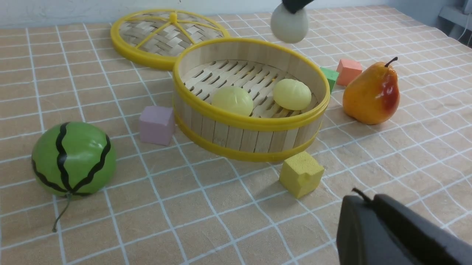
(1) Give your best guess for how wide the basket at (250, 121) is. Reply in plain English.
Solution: Just about 19.6 centimetres.
